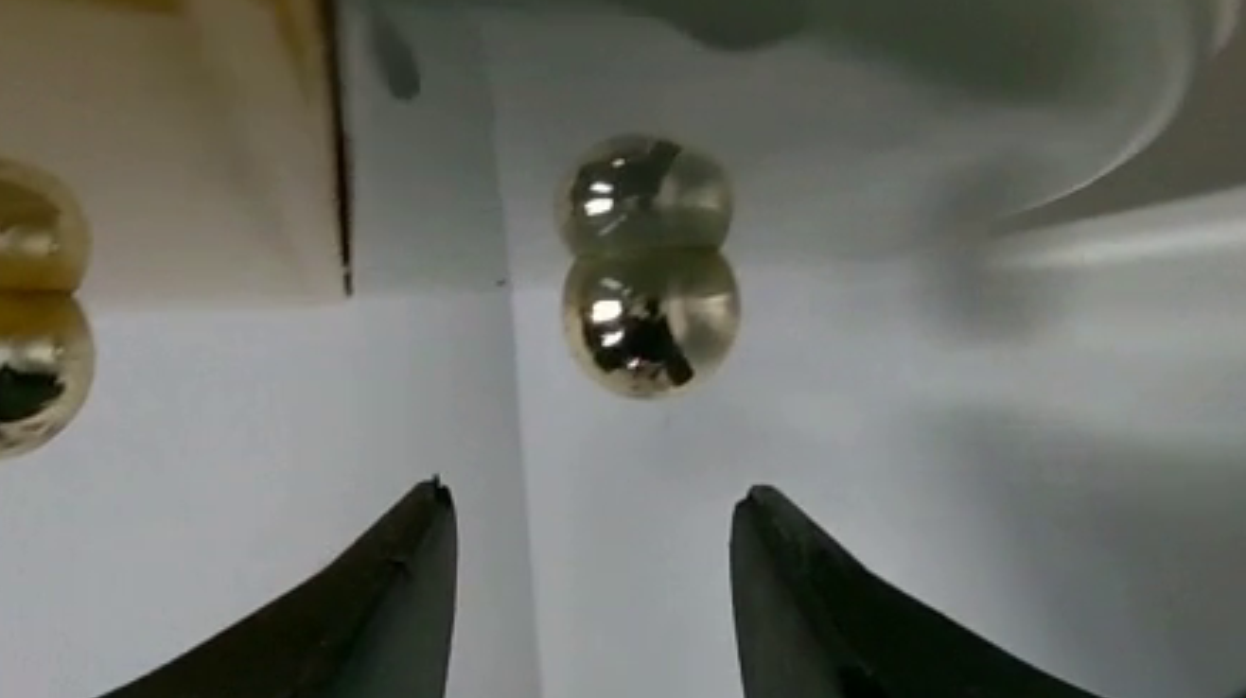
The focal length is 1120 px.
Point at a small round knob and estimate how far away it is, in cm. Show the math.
Pixel: (645, 313)
Edges: (563, 324), (739, 324)
Span in pixels = 739 - 563 = 176 px
Physical span ≈ 2.2 cm
Distance = focal length * physical span / span in pixels = 1120 * 2.2 / 176 = 14.0 cm
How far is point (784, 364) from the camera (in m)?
0.263
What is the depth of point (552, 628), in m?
0.644
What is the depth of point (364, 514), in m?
0.777
